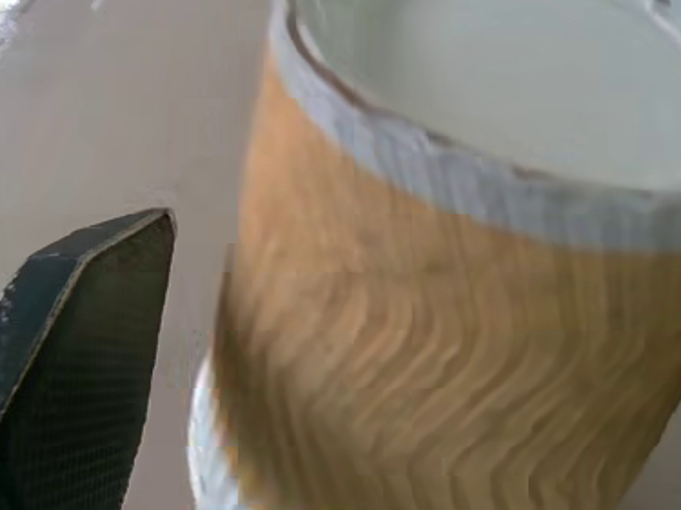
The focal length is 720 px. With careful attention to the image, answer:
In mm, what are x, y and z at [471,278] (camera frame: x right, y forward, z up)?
(11, 60, -2)

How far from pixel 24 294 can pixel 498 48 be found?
0.05 metres

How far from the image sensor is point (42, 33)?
31.0 cm

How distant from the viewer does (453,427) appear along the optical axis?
69 mm

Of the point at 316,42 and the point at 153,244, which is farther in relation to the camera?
the point at 153,244

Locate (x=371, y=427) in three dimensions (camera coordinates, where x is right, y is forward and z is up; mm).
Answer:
(3, 71, -17)

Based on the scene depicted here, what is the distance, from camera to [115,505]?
0.08m

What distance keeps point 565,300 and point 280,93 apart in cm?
3.1

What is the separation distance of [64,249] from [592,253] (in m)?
0.05

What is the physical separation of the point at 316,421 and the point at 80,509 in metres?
0.02

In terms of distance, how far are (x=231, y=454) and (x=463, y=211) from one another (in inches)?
1.81

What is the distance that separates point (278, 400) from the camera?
7.7cm

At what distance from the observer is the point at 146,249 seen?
89 mm

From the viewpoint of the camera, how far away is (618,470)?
79 millimetres

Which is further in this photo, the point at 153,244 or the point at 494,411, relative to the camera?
the point at 153,244

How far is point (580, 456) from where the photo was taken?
0.07 metres

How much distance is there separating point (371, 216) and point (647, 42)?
43 mm

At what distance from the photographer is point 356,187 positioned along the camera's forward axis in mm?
60

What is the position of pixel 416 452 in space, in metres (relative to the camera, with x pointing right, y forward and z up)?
(0.007, 0.071, -0.019)

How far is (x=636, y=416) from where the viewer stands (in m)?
0.07

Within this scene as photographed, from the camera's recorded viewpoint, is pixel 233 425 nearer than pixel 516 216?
No
